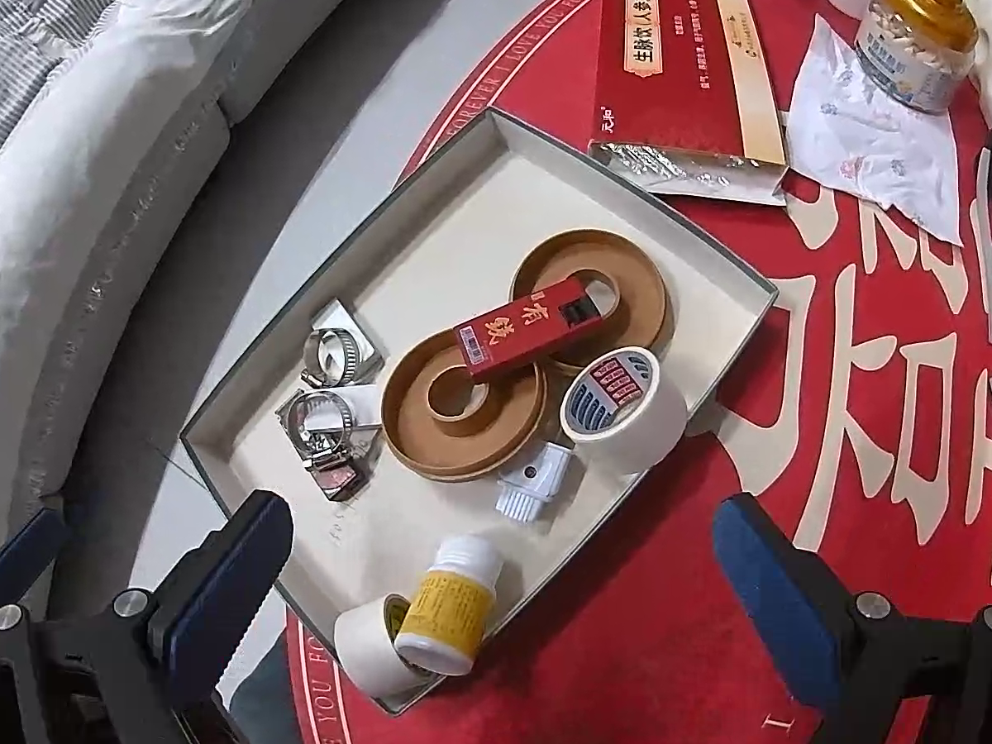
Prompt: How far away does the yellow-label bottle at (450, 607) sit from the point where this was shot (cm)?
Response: 19.6

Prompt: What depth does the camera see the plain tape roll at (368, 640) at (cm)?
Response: 19.6

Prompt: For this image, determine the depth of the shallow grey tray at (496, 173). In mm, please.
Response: 318

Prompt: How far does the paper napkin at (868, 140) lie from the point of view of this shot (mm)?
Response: 275

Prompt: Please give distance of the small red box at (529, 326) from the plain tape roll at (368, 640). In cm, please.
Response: 16.6

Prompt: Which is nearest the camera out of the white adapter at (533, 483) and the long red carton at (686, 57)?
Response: white adapter

